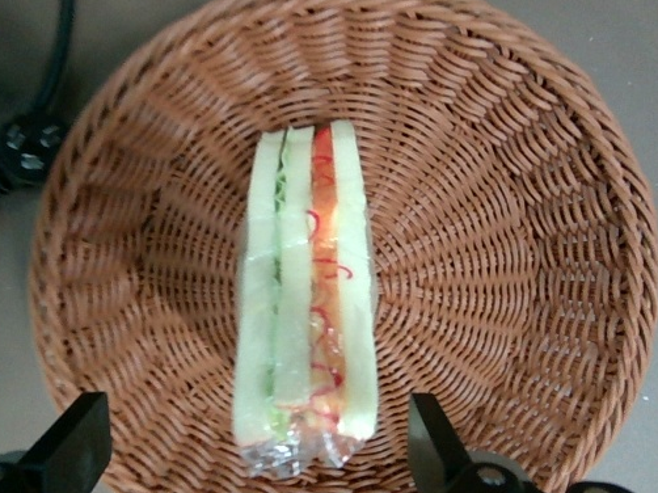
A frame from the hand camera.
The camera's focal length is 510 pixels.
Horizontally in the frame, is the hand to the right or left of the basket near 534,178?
Left.

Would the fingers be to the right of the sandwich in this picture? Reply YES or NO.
NO.

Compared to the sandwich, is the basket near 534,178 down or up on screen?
Up.

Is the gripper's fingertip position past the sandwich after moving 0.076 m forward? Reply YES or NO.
YES.

